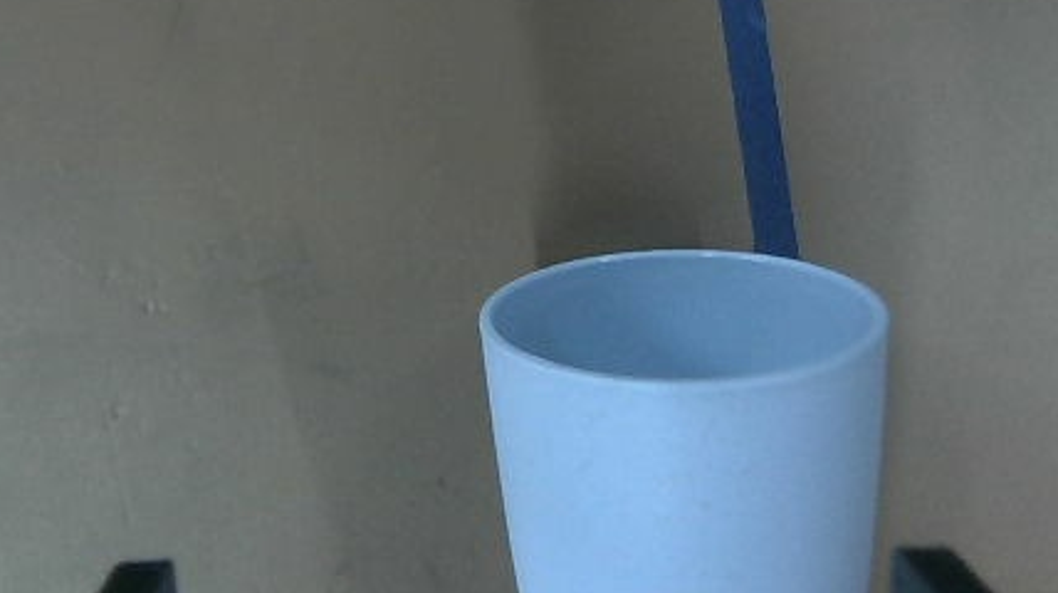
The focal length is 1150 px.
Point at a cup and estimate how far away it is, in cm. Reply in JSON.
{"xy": [690, 396], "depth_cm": 19.4}
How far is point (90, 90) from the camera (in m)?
0.253
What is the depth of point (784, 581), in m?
0.206
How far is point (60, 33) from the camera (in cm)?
25.1
